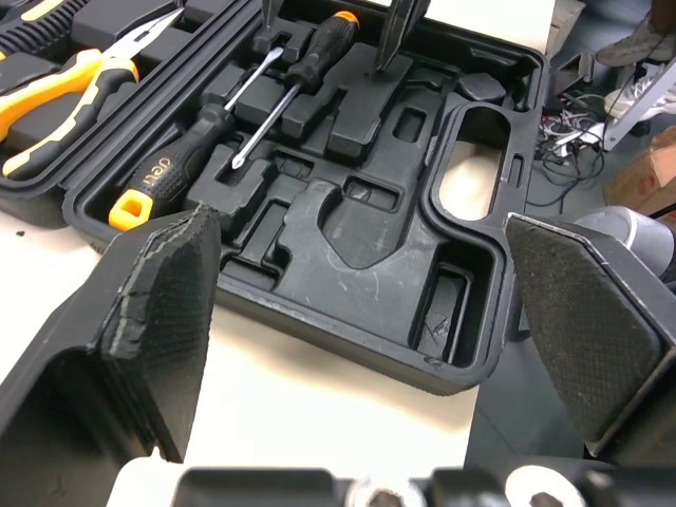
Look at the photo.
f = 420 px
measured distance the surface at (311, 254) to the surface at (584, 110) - 1477 millimeters.
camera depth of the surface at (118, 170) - 195 millimeters.
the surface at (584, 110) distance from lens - 1331 millimeters.
